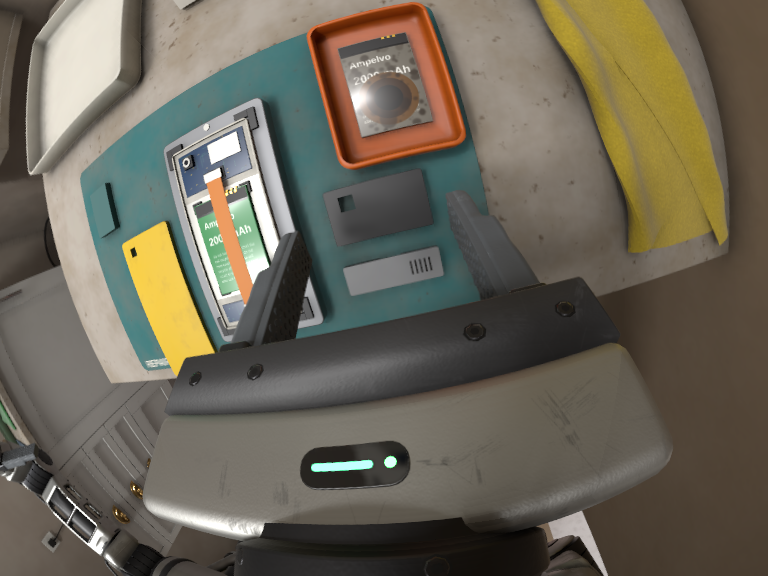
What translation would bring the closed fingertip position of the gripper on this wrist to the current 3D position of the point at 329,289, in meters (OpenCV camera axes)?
(-0.033, 0.031, 0.058)

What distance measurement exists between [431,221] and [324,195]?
0.07 metres

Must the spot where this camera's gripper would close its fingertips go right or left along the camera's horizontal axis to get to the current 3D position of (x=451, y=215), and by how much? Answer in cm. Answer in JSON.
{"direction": "right", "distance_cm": 3.5}

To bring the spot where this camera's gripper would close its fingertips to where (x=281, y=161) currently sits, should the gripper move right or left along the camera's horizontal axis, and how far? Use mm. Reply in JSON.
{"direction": "left", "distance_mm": 61}

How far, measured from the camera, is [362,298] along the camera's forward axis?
0.21 meters

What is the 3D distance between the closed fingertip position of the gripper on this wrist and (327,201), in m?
0.05

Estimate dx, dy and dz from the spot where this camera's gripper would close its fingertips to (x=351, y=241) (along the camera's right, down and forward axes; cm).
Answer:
(-1.6, 0.1, 4.1)

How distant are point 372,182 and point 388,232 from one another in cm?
3.2

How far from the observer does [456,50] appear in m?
0.15

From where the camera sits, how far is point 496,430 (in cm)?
4.3

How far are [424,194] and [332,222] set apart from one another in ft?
0.20

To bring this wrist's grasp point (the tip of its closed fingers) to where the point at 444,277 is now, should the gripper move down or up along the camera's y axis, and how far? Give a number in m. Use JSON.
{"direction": "down", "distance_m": 0.023}

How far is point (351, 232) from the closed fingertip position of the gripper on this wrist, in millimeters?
42

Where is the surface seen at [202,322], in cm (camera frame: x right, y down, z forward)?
(-14.8, 2.8, 21.9)

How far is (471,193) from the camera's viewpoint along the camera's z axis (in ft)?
0.60

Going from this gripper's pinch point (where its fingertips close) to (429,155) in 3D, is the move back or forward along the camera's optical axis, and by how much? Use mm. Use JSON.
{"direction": "forward", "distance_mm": 26}

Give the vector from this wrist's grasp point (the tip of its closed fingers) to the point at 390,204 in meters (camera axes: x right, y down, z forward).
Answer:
(0.008, -0.021, 0.032)

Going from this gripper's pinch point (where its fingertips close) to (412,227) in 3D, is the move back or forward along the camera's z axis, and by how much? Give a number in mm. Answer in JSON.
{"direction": "forward", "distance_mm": 36}

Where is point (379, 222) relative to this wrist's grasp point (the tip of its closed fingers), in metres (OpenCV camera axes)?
(0.002, -0.010, 0.036)

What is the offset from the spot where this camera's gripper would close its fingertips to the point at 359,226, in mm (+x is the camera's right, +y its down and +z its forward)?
(-11, -8, 37)
